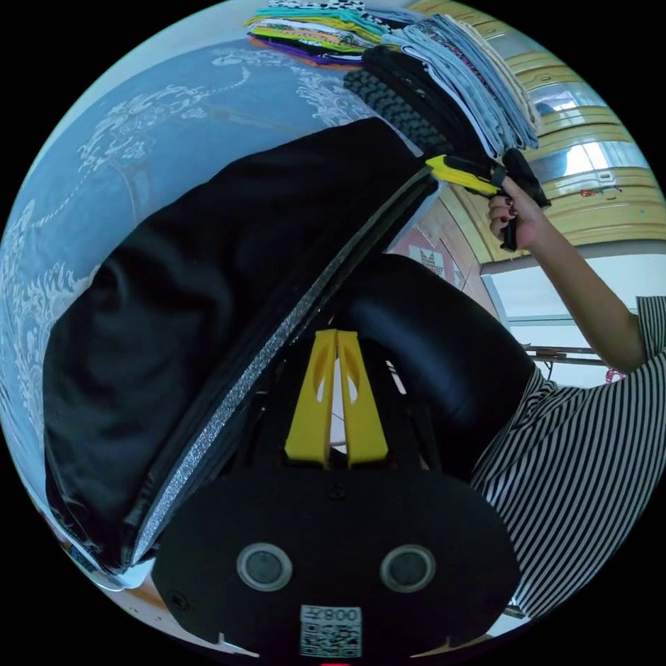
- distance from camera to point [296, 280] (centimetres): 27.5
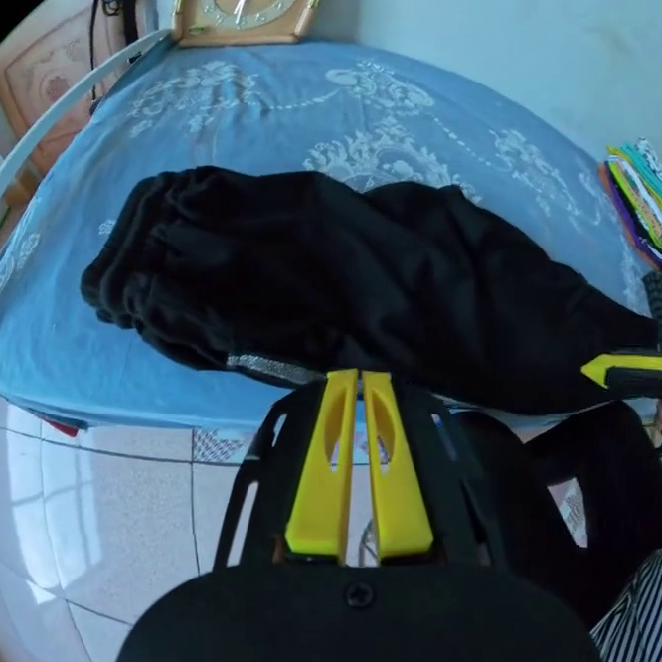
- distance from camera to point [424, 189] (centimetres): 46.8
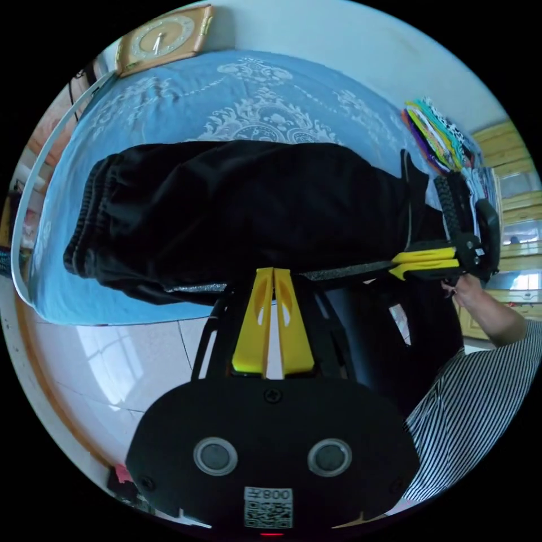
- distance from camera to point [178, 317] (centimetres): 27.3
